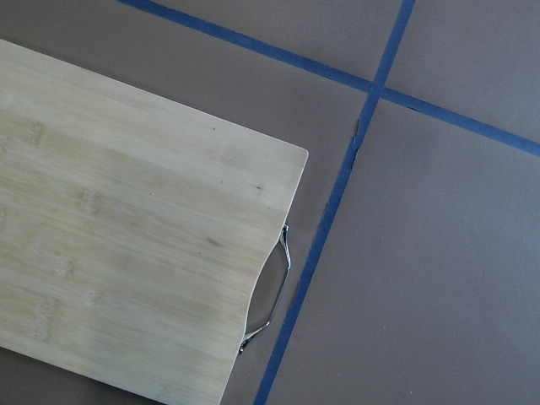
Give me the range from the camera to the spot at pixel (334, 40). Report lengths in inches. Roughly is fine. 13in
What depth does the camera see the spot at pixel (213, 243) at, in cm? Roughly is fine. 33cm
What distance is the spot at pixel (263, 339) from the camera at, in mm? 341mm
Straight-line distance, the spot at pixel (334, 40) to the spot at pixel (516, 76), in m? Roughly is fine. 0.16m
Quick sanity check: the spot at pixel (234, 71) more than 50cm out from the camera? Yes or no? No
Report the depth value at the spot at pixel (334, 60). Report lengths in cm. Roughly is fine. 34cm
